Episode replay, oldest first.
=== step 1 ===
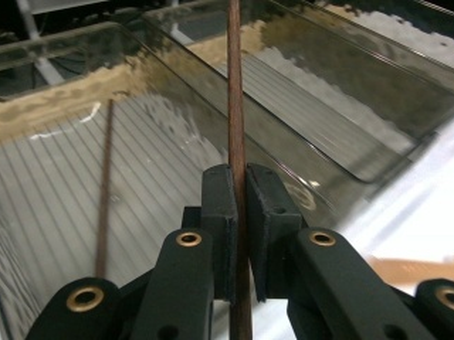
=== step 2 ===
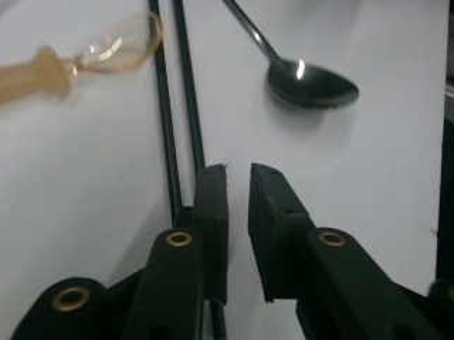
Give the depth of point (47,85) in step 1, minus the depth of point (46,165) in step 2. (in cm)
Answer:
15.3
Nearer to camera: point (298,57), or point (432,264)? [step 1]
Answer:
point (432,264)
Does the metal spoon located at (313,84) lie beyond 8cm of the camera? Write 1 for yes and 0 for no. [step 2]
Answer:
1
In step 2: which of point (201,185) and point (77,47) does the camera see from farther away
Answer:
point (77,47)
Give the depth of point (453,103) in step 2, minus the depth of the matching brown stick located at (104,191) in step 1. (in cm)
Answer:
74.9
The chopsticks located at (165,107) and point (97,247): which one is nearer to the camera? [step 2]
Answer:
point (97,247)
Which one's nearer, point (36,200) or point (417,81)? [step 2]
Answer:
point (36,200)
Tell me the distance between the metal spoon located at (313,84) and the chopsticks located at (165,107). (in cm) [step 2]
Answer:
7.2
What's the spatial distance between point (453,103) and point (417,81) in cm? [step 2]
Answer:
101.2
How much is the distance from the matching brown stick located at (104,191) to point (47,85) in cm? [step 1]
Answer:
12.1
